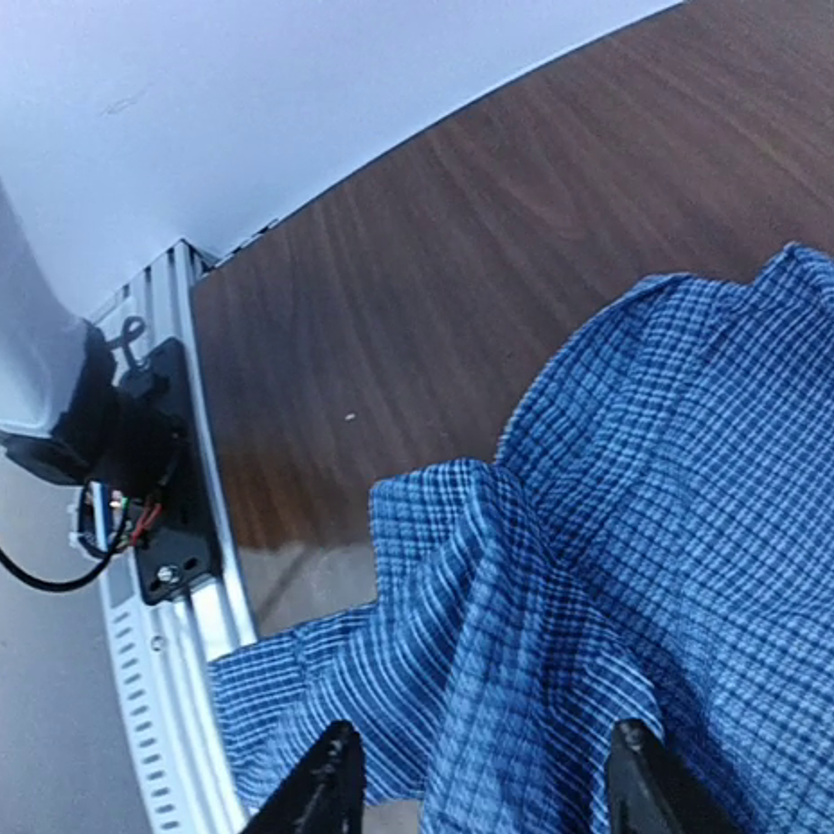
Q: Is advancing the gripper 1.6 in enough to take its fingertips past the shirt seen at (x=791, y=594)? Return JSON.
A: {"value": false}
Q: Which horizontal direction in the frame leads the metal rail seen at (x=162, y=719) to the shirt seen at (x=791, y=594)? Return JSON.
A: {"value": "right"}
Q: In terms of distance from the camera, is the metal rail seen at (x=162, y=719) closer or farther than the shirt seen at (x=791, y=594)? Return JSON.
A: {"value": "farther"}
